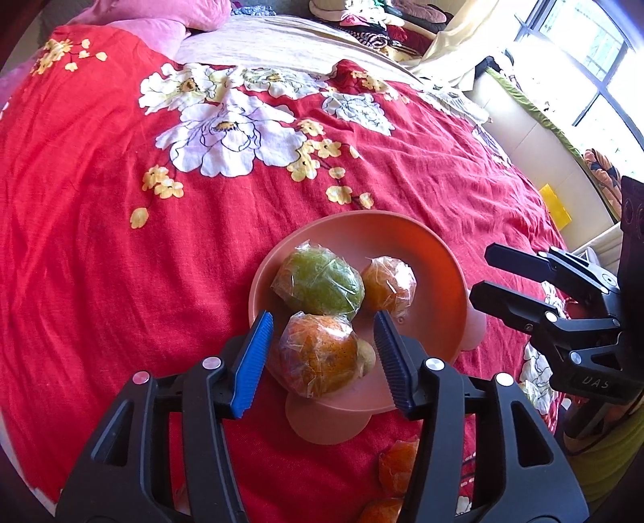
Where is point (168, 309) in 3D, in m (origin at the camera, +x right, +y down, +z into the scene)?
(-0.089, 0.030, 0.122)

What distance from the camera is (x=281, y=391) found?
12.3 cm

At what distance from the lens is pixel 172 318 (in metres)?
0.12

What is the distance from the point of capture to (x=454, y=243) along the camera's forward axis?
22.2cm

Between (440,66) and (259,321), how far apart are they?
1.75m

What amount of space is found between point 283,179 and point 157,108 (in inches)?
8.25

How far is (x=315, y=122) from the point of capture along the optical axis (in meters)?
0.25

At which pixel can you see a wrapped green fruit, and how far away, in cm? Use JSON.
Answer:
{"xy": [318, 282], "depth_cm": 13.6}

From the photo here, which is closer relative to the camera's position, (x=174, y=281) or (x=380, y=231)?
(x=174, y=281)

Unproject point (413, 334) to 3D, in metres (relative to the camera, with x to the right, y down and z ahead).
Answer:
(0.067, 0.055, 0.165)

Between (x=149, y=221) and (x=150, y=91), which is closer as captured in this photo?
(x=149, y=221)

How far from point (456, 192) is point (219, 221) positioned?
0.26 m

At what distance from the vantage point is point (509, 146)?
3.941 ft

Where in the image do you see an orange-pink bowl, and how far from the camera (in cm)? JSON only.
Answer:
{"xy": [435, 258], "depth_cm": 18.4}

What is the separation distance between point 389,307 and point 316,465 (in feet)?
0.36

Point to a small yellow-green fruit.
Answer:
(366,356)

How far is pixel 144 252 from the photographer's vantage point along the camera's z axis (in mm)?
133

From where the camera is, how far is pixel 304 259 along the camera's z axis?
0.466ft

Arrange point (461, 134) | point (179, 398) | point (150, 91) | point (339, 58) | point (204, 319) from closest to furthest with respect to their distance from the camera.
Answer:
point (179, 398)
point (204, 319)
point (150, 91)
point (461, 134)
point (339, 58)

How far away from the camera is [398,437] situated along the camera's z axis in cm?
12.8
